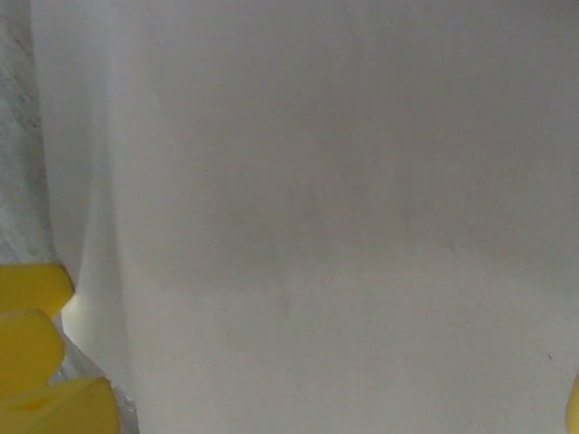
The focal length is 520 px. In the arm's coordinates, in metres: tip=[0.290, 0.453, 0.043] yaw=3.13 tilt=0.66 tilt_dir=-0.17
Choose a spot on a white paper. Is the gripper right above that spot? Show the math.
White paper: at (389, 180)
Where the gripper would land: (412, 337)
Gap right in the image ≈ -0.005 m
Gap up in the image ≈ 0.035 m
Image right, in the arm's axes = (cos(yaw), sin(yaw)) = (cos(3.13), sin(3.13)) = (-1.000, 0.012)
Image up, in the arm's axes = (-sin(yaw), cos(yaw)) = (-0.012, -1.000)
Move = gap right × image right + gap up × image up = -0.005 × (-1.000, 0.012) + 0.035 × (-0.012, -1.000) = (0.005, -0.035) m
New position = tip + move = (0.290, 0.453) + (0.005, -0.035) = (0.295, 0.418) m
Distance to move = √(0.005² + (-0.035)²) = 0.035 m
Lined up (within 0.02 m)? 0.035 ≥ 0.02, so no
